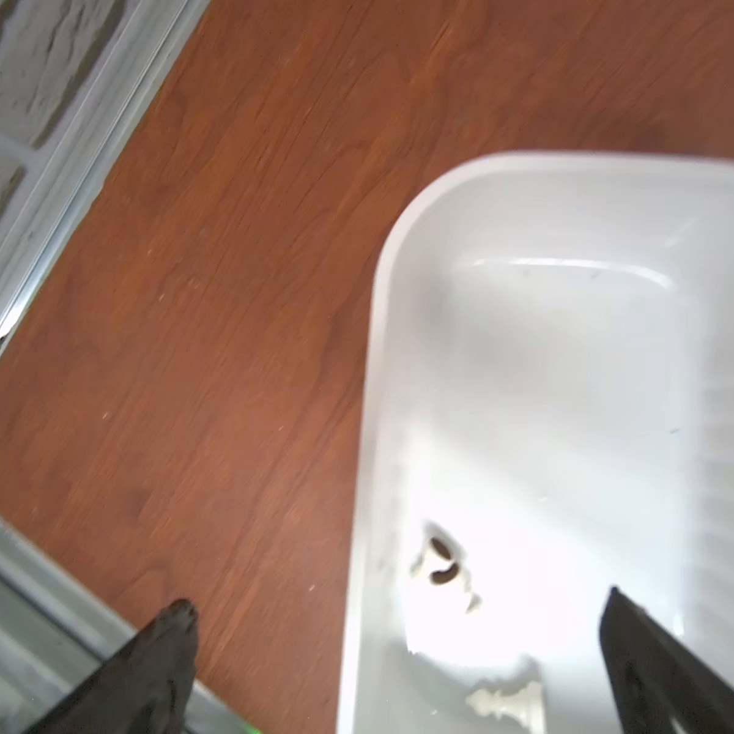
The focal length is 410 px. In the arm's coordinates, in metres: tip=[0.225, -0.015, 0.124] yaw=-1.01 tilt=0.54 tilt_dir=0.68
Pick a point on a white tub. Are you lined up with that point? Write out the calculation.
White tub: pixel (726, 444)
Spot straight below the gripper: (412, 508)
Gap right in the image: about 0.148 m
Gap up in the image: about 0.030 m
Image right, in the arm's axes = (cos(yaw), sin(yaw)) = (cos(-1.01), sin(-1.01)) = (0.532, -0.847)
Image up, in the arm's axes = (-sin(yaw), cos(yaw)) = (0.847, 0.532)
Move = gap right * image right + gap up * image up = 0.148 * (0.532, -0.847) + 0.030 * (0.847, 0.532) = (0.104, -0.109) m
Target = tip + move = (0.225, -0.015) + (0.104, -0.109) = (0.329, -0.124) m
Distance to move = sqrt(0.104^2 + (-0.109)^2) = 0.151 m
Lined up (within 0.02 m)? 0.151 >= 0.02, so no
